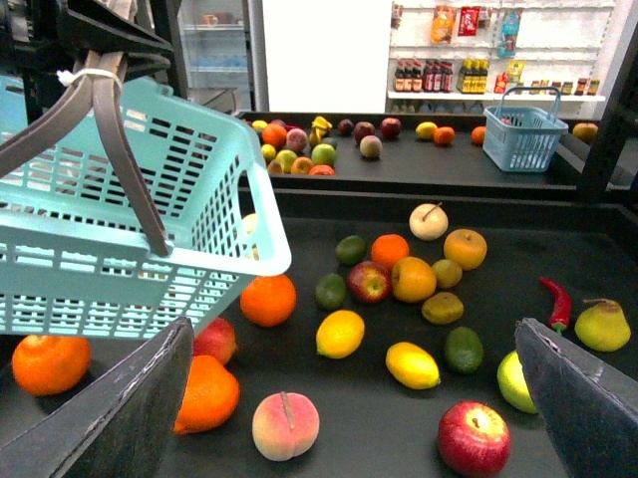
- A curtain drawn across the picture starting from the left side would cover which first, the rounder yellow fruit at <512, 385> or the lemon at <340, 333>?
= the lemon
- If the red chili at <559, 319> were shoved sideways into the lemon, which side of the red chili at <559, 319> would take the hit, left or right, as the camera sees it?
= left
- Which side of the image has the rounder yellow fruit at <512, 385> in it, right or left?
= right
